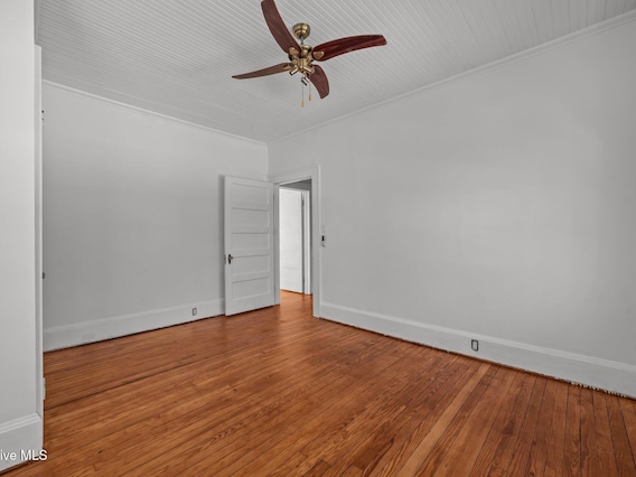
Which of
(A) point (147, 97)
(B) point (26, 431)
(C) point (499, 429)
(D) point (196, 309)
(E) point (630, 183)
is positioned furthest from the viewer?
(D) point (196, 309)

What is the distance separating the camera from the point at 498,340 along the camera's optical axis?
2.97 meters

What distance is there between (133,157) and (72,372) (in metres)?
2.52

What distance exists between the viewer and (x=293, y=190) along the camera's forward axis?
6503 millimetres

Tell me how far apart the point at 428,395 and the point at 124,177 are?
4.04 m

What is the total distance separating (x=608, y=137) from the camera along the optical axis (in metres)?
2.49

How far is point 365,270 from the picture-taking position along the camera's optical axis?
13.1 feet

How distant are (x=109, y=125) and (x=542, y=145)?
182 inches

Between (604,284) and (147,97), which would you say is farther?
(147,97)

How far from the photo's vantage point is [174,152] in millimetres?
4118

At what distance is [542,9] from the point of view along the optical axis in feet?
7.52

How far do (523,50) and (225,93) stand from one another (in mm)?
2961

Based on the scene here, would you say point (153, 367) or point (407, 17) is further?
point (153, 367)

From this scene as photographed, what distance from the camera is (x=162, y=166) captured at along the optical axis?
13.1 feet

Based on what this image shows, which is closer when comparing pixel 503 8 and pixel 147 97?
pixel 503 8

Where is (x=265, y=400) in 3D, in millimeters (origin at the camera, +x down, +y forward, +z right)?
(1211, 2235, -398)

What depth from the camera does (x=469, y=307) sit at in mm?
3161

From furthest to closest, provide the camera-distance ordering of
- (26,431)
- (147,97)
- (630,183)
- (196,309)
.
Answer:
(196,309), (147,97), (630,183), (26,431)

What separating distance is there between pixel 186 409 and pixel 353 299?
2.49m

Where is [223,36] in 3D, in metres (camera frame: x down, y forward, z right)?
(-1.64, 2.40, -0.77)

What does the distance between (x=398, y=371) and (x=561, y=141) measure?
244cm

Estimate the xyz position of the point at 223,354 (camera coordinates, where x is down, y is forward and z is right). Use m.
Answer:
(1.21, 3.09, -1.00)

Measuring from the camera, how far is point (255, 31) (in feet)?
7.72
